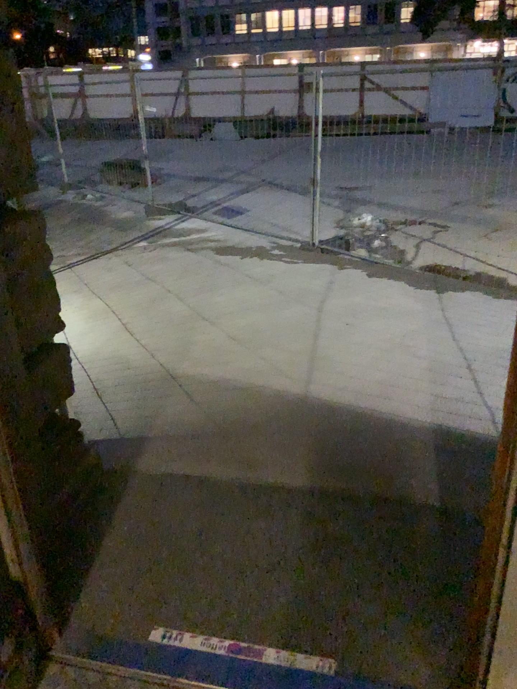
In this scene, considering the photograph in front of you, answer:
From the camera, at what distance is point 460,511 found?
6.92 feet

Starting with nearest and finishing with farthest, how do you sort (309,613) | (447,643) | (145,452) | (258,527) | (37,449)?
(447,643)
(309,613)
(37,449)
(258,527)
(145,452)

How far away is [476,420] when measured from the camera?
2775mm

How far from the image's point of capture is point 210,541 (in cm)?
201

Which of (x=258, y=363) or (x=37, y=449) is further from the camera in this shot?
(x=258, y=363)

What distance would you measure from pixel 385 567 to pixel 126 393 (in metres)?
1.81

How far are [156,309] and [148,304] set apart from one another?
169 mm

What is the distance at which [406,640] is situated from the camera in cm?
160

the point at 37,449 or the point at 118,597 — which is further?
the point at 37,449

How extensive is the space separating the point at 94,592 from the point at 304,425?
1.28 metres

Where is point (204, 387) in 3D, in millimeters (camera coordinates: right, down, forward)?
(-297, 286, 3223)

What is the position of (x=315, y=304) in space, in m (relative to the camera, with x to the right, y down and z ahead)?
(0.47, -0.27, 4.64)

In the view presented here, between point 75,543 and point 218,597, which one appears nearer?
point 218,597

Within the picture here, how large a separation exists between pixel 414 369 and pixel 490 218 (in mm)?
2142

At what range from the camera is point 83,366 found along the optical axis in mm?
3588

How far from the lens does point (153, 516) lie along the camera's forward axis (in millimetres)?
2139

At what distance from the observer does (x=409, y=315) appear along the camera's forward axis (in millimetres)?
4281

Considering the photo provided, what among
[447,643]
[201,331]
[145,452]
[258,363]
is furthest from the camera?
[201,331]

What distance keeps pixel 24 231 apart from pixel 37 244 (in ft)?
0.27

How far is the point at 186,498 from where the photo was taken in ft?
7.35

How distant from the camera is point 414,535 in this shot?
1998mm

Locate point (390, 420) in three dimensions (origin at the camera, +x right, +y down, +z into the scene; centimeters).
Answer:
(65, 41, 279)

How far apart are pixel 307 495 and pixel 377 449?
0.47 meters
